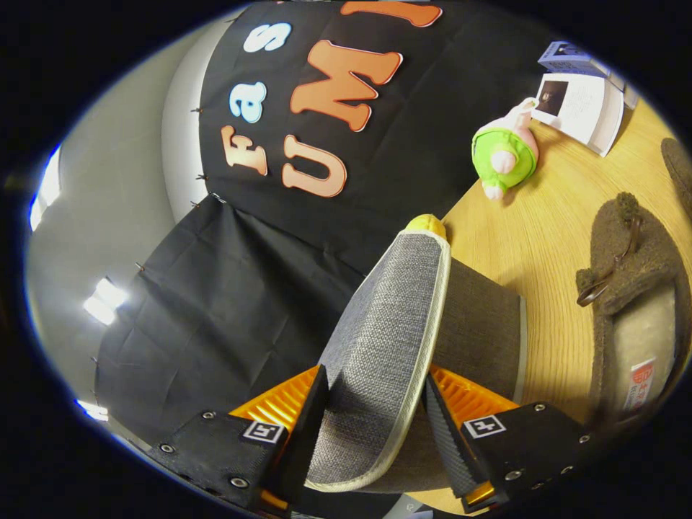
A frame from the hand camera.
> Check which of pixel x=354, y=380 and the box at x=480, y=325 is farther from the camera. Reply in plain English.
From the camera's viewpoint, the farther of pixel x=354, y=380 and the box at x=480, y=325 is the box at x=480, y=325.
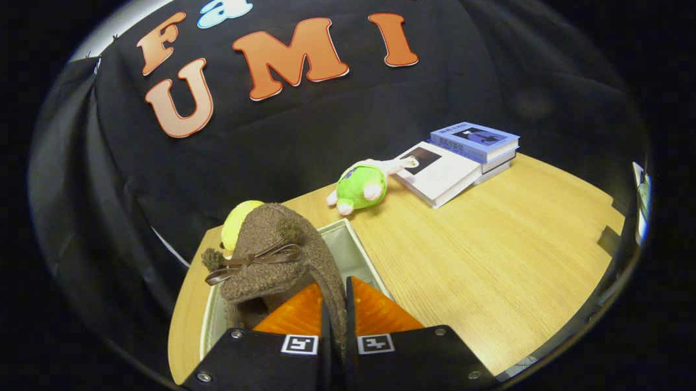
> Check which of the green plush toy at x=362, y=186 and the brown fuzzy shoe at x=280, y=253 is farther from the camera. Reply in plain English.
From the camera's viewpoint, the farther of the green plush toy at x=362, y=186 and the brown fuzzy shoe at x=280, y=253 is the green plush toy.
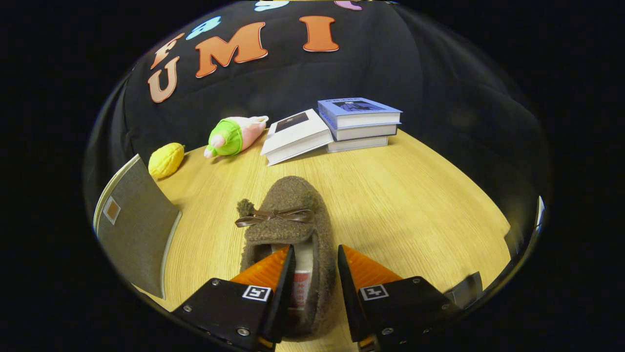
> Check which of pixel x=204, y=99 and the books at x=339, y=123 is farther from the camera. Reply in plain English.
From the camera's viewpoint, the farther of pixel x=204, y=99 and the books at x=339, y=123 is pixel x=204, y=99.
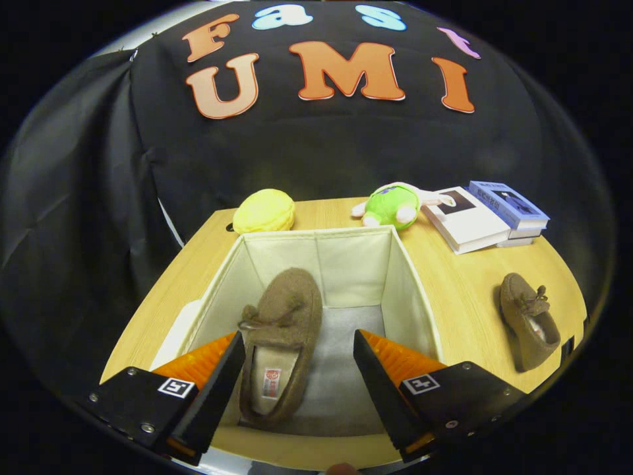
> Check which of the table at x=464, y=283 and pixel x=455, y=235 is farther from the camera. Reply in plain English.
From the camera's viewpoint, the farther of the table at x=464, y=283 and pixel x=455, y=235 is pixel x=455, y=235.
